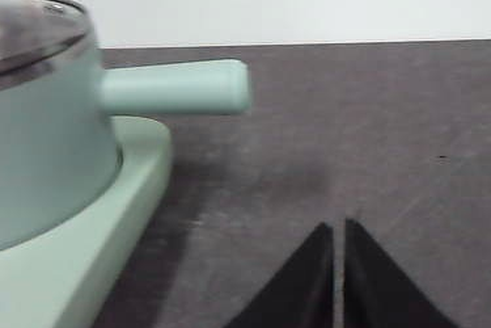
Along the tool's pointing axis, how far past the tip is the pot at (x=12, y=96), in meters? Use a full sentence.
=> Along where the gripper points, the separation between its tips and the pot is 0.153 m.
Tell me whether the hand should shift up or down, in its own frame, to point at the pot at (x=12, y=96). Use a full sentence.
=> To aim directly at the pot at (x=12, y=96), the end effector must shift, in its own frame, down.
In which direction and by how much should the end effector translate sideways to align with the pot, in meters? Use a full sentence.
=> To be in line with the pot, the fingertips should slide 0.150 m to the left.
